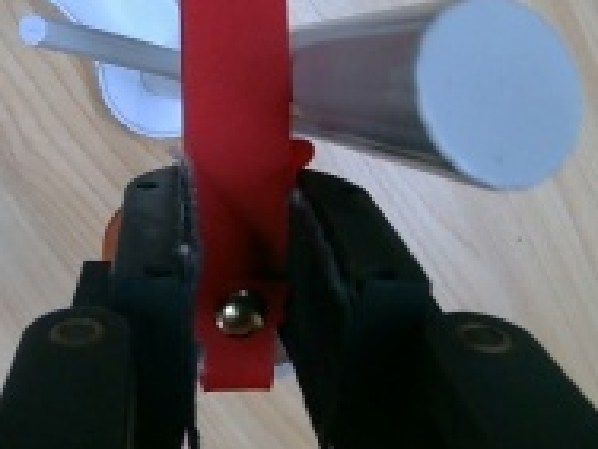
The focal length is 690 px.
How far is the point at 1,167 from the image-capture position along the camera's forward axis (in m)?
0.30

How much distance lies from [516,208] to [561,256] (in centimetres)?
4.0

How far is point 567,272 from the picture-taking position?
0.41 metres

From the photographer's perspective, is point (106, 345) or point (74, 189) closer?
point (106, 345)

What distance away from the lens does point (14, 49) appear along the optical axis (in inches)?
11.38

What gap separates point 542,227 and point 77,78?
0.26 m

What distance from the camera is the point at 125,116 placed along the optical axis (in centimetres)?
29.9

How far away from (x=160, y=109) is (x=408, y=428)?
0.812 ft

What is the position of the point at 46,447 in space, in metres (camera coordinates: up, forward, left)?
(-0.019, 0.055, 0.021)

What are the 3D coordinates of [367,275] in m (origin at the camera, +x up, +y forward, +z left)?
(-0.006, 0.078, -0.007)

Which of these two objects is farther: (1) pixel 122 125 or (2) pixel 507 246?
(2) pixel 507 246

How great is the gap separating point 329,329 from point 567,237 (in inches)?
13.66

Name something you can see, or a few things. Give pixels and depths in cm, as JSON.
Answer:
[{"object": "thin peg", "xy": [90, 46], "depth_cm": 16.0}, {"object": "brass rivet", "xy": [236, 313], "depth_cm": 10.0}, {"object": "red strap", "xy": [233, 14], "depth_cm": 9.5}]

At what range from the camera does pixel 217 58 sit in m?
0.10

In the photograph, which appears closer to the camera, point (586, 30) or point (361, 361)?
point (361, 361)

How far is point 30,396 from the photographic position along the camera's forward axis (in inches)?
2.38

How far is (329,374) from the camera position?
8.5 centimetres

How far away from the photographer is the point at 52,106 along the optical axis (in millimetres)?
299
